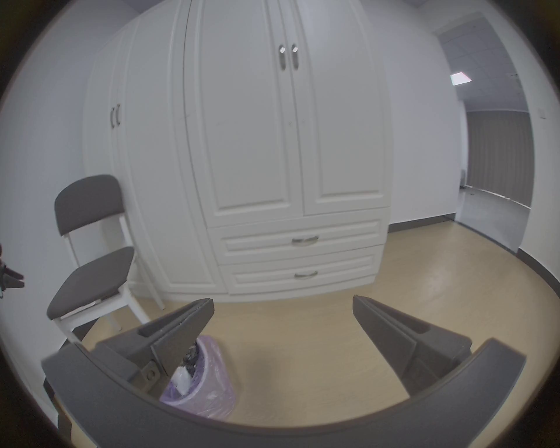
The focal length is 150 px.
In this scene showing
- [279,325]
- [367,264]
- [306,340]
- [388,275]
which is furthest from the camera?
[388,275]

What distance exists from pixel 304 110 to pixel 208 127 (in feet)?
1.12

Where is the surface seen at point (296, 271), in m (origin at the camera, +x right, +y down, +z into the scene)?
(0.077, 0.216, 0.678)

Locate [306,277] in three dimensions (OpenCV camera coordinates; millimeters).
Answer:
(129, 251, 693)

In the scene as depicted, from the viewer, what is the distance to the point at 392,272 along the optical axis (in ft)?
2.61

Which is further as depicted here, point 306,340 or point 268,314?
point 268,314

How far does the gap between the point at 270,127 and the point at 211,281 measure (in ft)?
2.38

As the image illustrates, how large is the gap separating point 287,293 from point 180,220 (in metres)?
0.62

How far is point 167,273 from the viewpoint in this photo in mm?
675

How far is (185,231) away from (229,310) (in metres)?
0.46

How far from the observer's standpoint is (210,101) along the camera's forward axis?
0.42m

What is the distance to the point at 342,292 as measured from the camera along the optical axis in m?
0.74

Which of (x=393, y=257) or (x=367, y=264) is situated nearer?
(x=367, y=264)

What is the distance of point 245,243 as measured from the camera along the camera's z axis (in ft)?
2.03

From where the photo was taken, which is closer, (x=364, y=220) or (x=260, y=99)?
(x=260, y=99)

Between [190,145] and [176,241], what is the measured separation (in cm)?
41.6

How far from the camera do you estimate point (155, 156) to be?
0.47 meters

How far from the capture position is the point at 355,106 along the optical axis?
43.4 centimetres

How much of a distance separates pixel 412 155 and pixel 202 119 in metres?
1.53

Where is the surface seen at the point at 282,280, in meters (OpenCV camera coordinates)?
(0.011, 0.268, 0.697)

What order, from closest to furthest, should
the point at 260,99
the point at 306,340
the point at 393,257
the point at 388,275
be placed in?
the point at 260,99
the point at 306,340
the point at 388,275
the point at 393,257

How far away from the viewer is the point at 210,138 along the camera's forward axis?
468mm

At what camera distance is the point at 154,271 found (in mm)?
667
